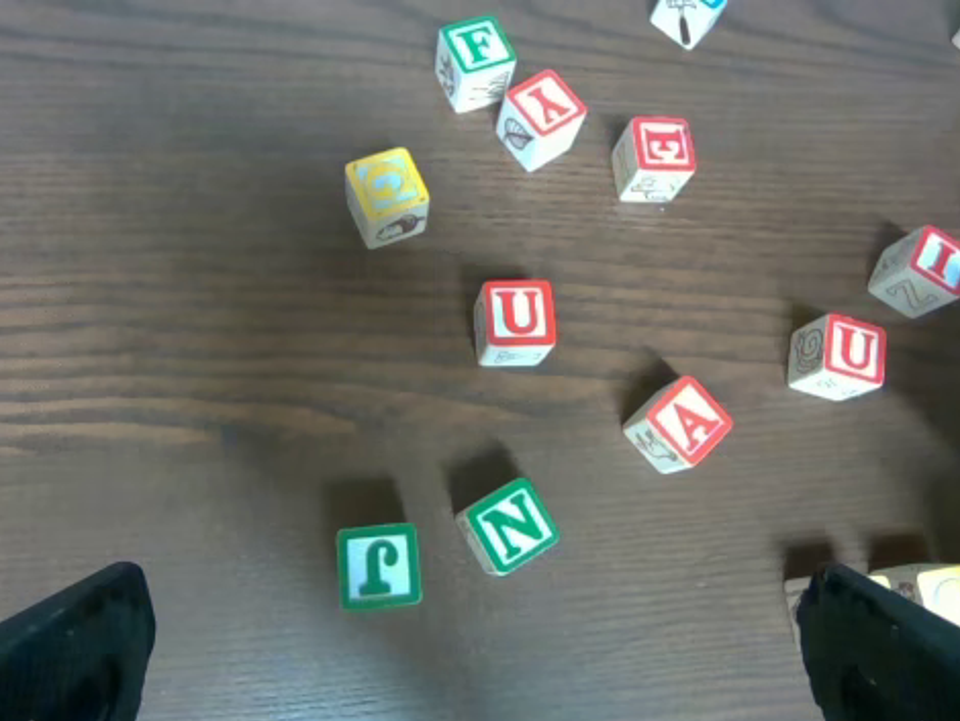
**Question:** The green block at [376, 548] is the goal: which vertical direction on screen gets the yellow-faced cube at [387, 184] there?
**Answer:** Down

**Question:** Is the 42 mm opening of the gripper wide enough for the green block at [376, 548]? Yes or no?
**Answer:** Yes

**Question:** Is the yellow-faced cube at [387, 184] too wide for the jaws at an opening of 17 mm? Yes or no?
**Answer:** Yes

